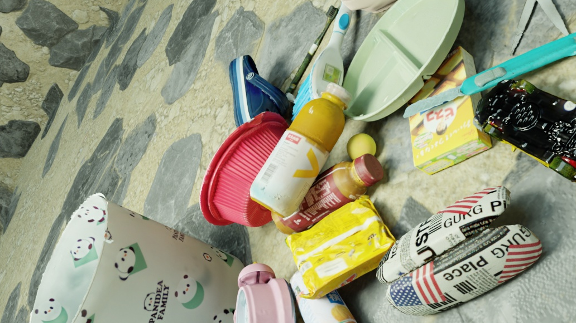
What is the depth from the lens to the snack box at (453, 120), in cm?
61.8
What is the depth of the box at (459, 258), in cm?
50.8
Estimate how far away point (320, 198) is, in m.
0.67
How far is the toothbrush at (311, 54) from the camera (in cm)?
93.4
